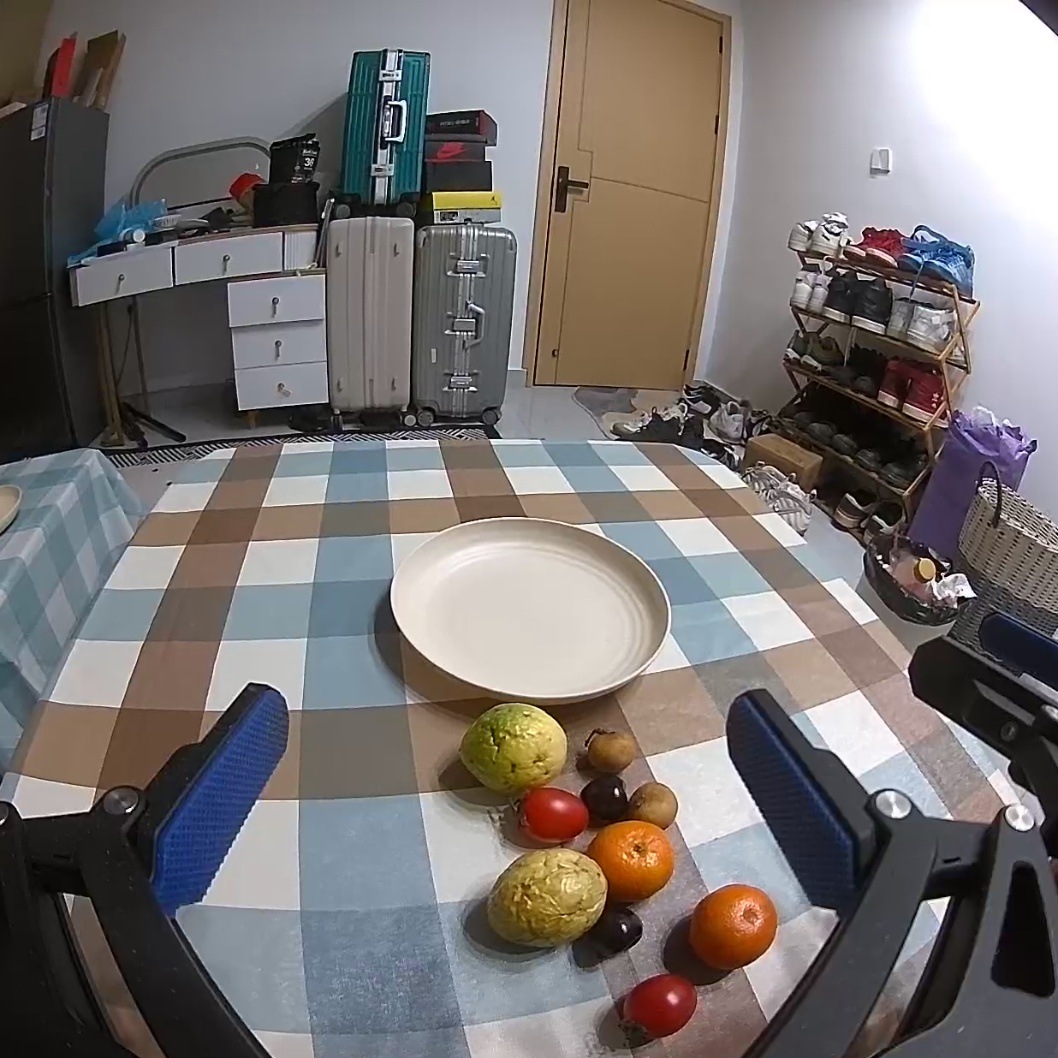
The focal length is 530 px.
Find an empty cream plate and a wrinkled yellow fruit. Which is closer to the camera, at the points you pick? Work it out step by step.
Empty cream plate: at (528, 613), depth ≈ 38.4 cm
Wrinkled yellow fruit: at (547, 895), depth ≈ 17.2 cm
Depths: 17.2 < 38.4
Closer to the camera: wrinkled yellow fruit
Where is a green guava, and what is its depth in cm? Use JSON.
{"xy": [514, 745], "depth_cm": 23.9}
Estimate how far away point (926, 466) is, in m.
1.230
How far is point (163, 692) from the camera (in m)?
0.282
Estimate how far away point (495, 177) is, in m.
1.865
